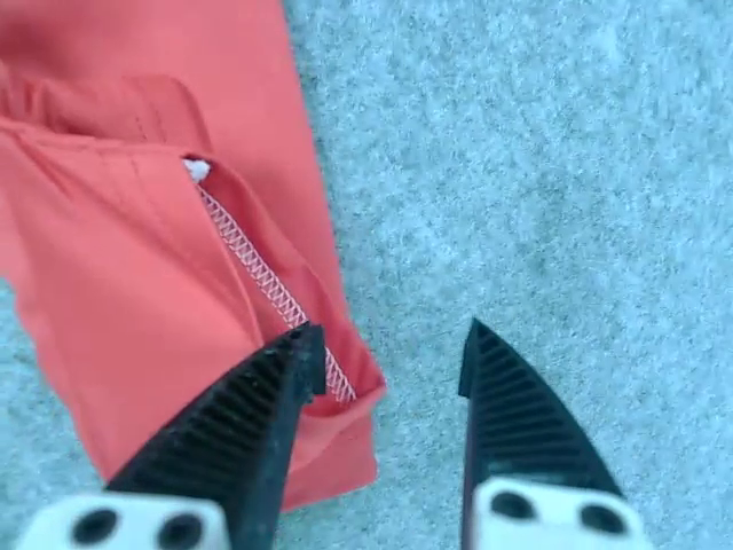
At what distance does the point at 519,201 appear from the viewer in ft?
0.697

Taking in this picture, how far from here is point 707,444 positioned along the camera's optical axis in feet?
0.966

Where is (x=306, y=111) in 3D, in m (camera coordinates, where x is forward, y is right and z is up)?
(0.180, -0.018, 0.054)

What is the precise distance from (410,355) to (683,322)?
0.141m

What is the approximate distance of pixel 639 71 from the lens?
0.205 m

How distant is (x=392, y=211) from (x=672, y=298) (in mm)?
149

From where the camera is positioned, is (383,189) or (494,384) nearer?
(494,384)

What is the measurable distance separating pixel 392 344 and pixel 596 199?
105mm

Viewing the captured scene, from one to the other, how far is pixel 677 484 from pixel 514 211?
207 millimetres

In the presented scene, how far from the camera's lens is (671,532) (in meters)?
0.312

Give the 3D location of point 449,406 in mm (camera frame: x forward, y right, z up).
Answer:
(241, 42, -64)

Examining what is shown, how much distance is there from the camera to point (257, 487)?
0.085 m

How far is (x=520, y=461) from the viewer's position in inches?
3.43

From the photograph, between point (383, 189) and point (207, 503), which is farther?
point (383, 189)

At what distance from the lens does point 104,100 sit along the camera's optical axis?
0.160m

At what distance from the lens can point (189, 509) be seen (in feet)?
0.245

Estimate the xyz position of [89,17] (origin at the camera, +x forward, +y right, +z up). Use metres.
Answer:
(0.156, -0.081, 0.075)

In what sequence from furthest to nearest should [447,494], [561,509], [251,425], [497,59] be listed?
[447,494]
[497,59]
[251,425]
[561,509]

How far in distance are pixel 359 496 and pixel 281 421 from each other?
162 mm

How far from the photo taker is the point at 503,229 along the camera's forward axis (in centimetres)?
21.6

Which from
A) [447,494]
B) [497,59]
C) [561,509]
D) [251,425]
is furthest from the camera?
[447,494]

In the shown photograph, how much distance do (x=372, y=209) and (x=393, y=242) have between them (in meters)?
0.016

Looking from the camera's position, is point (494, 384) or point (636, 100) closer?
point (494, 384)
